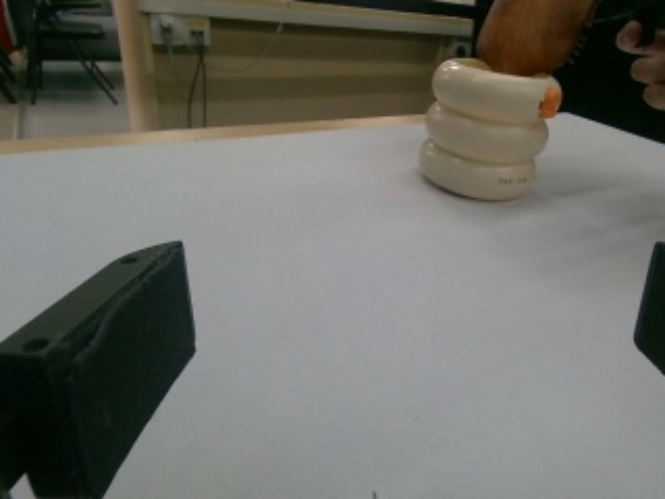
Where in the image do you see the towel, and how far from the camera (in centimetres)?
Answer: This photo doesn't show any towel.
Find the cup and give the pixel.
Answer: (487,129)
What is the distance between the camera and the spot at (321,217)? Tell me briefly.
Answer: Depth: 32.3 centimeters.
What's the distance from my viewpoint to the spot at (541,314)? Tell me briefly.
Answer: Somewhere near 24.2 centimeters.
